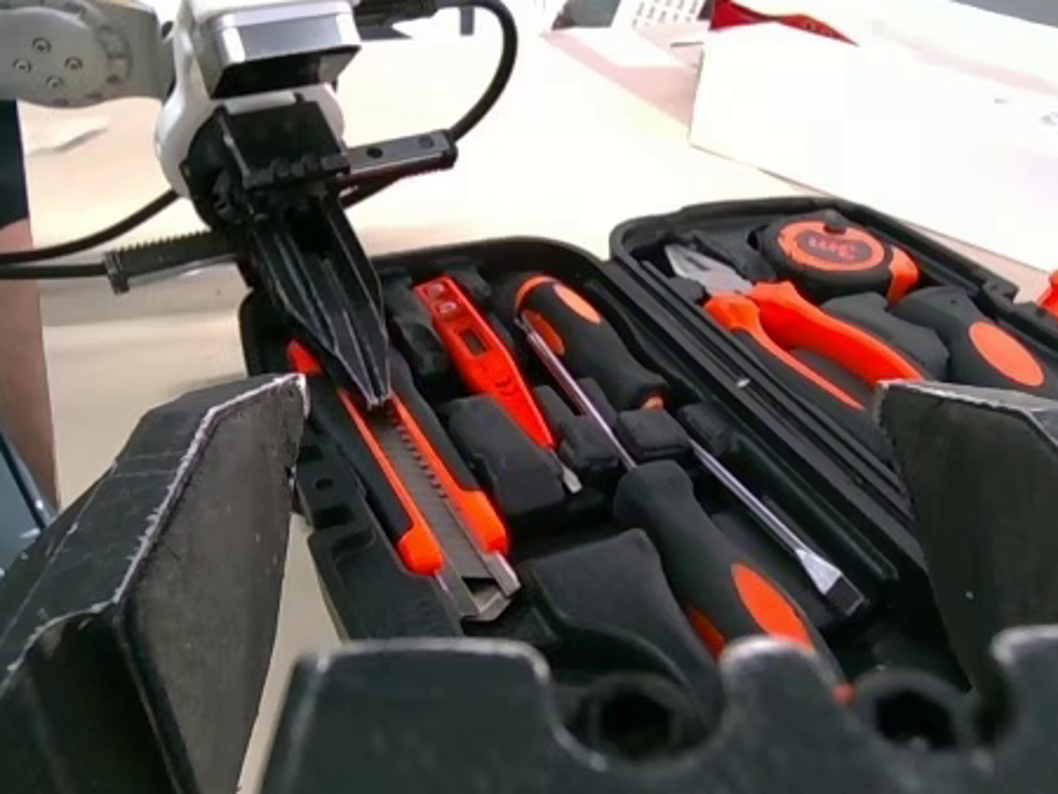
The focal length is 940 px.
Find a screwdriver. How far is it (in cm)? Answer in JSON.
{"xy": [727, 600], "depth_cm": 22.7}
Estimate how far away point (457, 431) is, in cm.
28.1
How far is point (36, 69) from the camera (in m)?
0.329
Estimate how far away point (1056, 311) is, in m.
0.365
